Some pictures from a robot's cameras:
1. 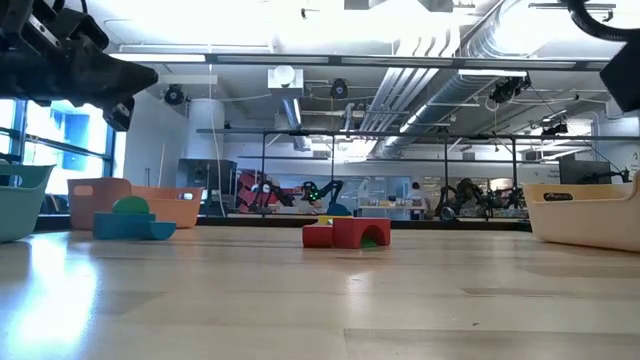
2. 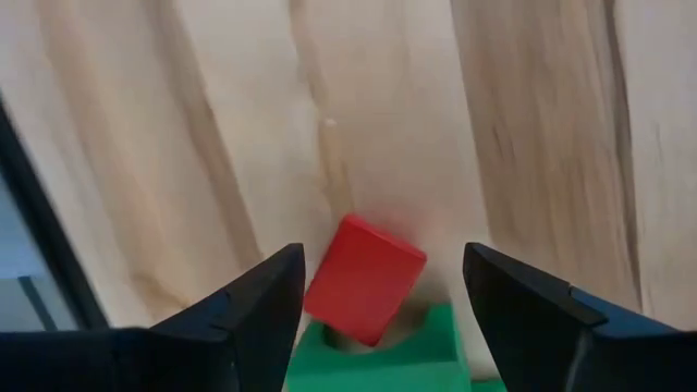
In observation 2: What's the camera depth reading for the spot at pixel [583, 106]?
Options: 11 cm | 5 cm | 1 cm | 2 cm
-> 11 cm
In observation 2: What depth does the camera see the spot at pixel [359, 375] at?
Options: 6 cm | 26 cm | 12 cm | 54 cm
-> 12 cm
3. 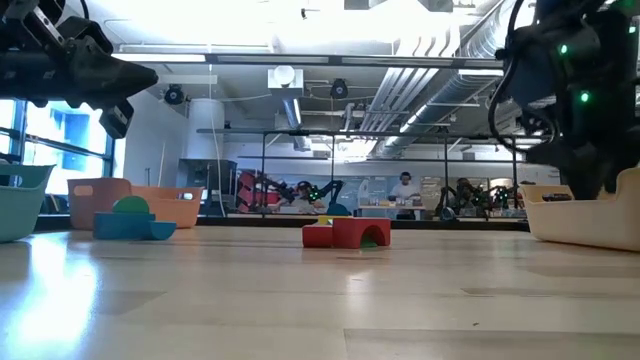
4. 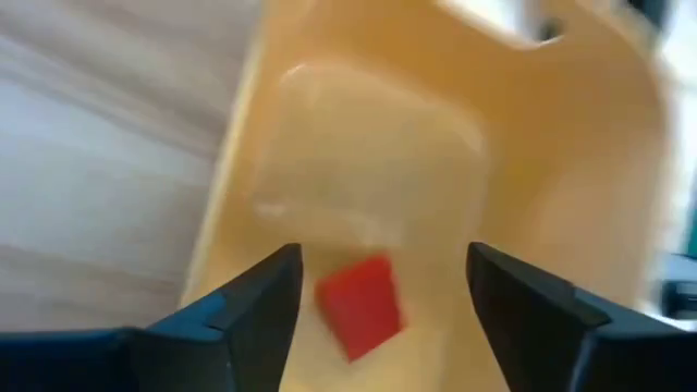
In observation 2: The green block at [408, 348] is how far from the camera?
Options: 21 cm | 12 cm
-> 12 cm
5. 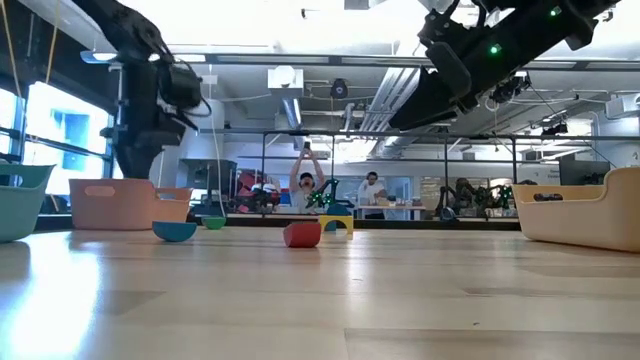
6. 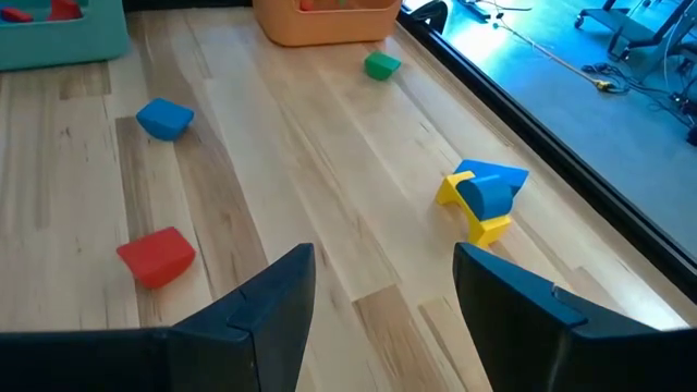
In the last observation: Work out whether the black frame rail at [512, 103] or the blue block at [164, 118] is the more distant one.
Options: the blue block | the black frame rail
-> the black frame rail
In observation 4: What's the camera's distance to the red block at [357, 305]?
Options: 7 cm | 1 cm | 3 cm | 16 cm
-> 16 cm
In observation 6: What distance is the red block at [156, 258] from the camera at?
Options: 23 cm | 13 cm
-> 23 cm
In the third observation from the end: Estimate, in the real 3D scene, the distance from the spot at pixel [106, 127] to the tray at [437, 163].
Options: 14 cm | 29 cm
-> 14 cm
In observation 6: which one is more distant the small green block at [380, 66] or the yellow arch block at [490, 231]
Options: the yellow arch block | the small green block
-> the small green block
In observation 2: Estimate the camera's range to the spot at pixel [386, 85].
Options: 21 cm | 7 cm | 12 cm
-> 12 cm
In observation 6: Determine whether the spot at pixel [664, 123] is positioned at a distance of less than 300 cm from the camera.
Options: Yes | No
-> Yes
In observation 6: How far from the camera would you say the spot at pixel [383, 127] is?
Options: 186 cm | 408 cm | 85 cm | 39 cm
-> 39 cm
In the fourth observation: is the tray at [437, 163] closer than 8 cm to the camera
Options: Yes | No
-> No
